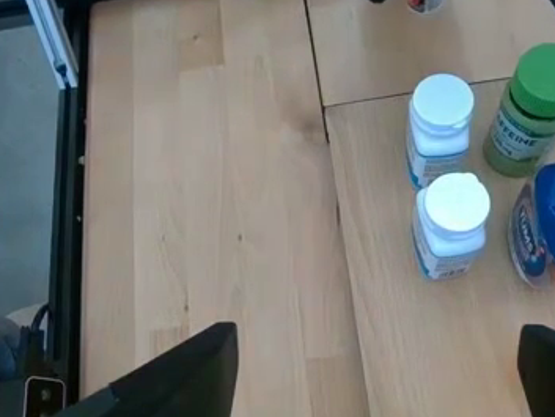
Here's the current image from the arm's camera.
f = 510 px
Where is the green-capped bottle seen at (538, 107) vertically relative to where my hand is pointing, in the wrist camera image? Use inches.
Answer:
1.3 up
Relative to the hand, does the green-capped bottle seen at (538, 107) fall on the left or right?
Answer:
right
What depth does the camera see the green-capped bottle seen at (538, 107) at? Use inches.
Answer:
12.6
